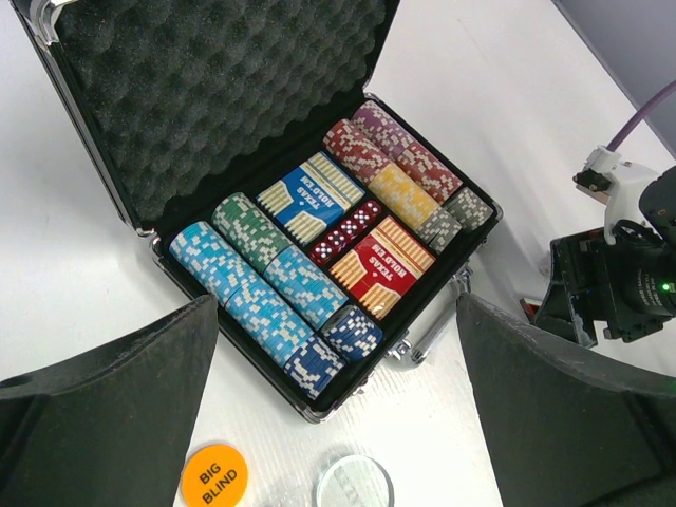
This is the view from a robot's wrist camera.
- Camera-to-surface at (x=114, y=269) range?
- Roughly 35.6 cm.
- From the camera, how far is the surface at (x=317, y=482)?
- Close to 32.8 cm.
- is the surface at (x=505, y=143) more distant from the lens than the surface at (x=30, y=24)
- yes
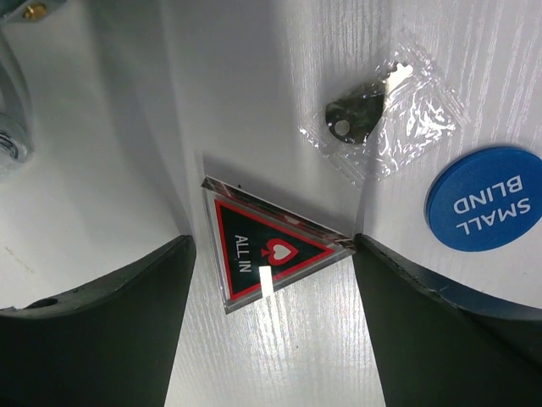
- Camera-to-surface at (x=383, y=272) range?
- Roughly 11.1 cm.
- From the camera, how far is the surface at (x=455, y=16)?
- Close to 10.4 cm.
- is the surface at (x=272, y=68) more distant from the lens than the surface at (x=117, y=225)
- no
